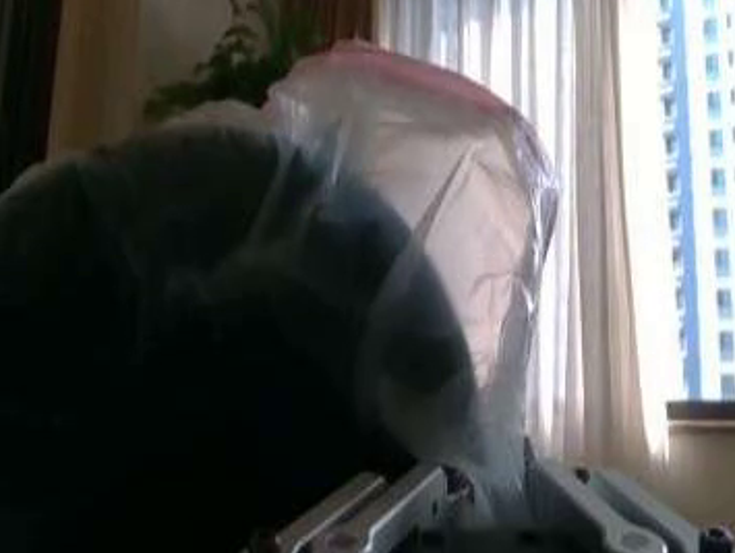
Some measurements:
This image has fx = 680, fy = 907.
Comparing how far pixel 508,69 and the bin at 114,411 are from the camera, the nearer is the bin at 114,411.
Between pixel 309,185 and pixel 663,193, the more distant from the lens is pixel 663,193.
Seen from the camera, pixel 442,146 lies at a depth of 0.2 meters.
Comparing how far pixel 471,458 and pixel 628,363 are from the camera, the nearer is pixel 471,458.
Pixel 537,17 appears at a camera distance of 2.8 meters.
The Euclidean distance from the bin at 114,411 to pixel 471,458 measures 0.1 meters.
